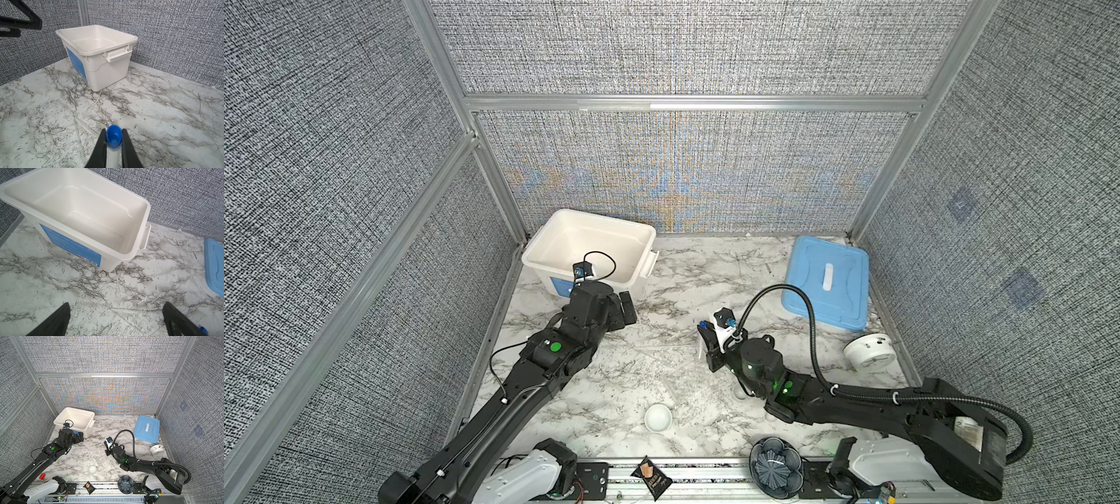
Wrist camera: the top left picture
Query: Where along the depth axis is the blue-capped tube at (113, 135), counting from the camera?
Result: 8.9 cm
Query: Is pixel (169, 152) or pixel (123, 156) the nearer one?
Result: pixel (123, 156)
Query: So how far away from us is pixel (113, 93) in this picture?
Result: 38.3 cm
